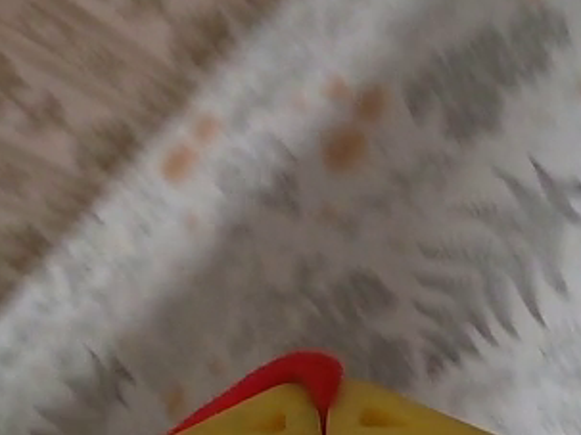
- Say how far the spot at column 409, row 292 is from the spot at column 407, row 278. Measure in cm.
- 1cm.
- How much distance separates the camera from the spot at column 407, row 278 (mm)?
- 517mm.
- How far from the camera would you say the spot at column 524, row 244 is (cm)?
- 48cm.
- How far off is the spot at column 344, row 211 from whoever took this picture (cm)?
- 56cm.
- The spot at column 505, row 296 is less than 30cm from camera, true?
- No.
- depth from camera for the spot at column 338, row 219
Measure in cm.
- 57cm.
